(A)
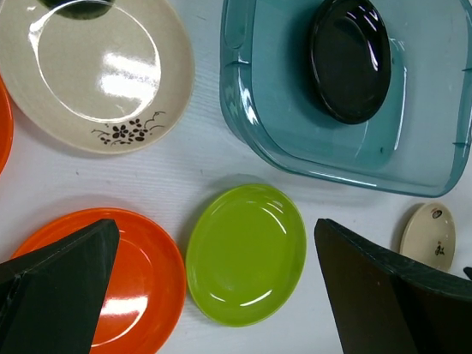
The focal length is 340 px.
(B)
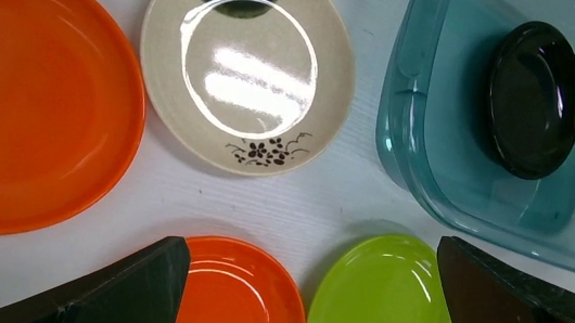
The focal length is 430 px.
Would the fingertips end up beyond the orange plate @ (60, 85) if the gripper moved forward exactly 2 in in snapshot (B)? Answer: no
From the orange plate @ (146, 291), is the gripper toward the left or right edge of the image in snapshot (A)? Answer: right
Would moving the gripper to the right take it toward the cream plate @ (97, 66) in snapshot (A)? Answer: no
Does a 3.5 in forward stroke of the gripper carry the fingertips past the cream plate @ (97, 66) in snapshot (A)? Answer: no
